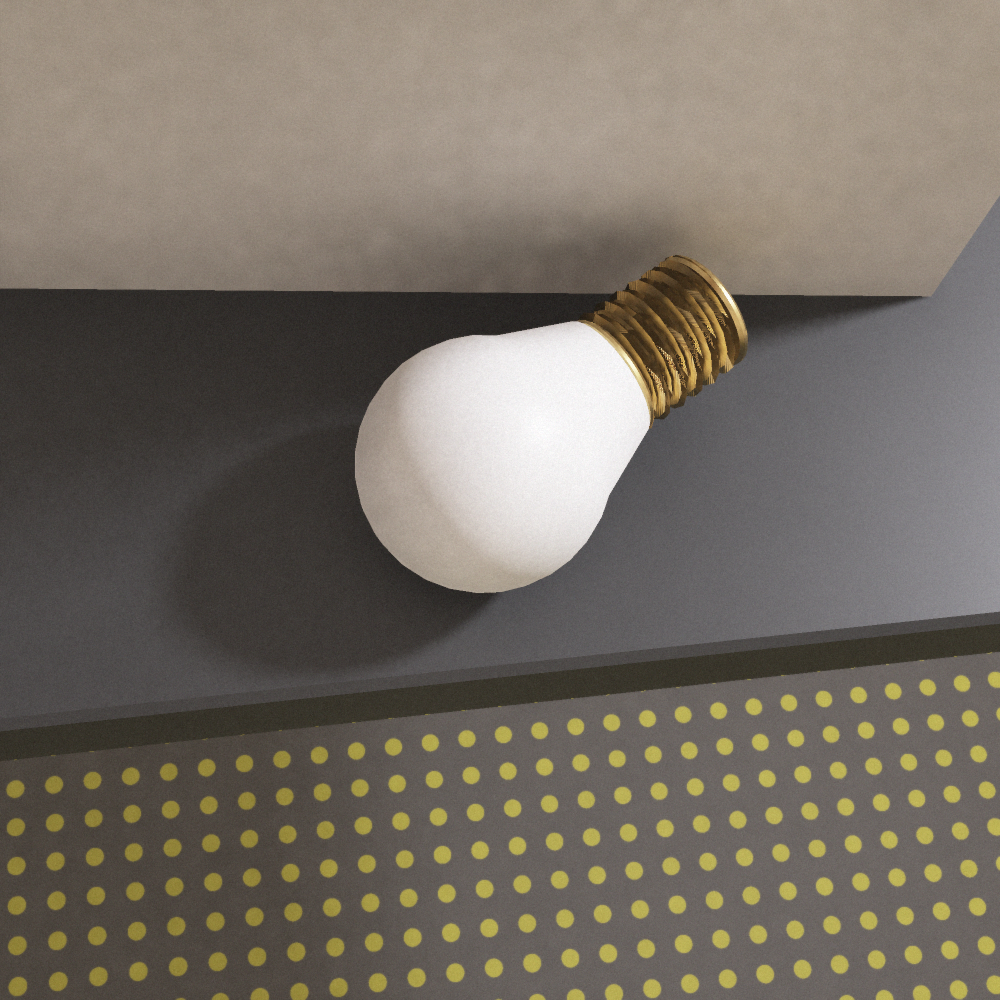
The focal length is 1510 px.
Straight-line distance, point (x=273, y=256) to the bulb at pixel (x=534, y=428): 78 mm.
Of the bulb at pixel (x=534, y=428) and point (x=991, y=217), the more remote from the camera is point (x=991, y=217).
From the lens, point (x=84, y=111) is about 259 mm away.
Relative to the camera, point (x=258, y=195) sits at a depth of 285 mm.
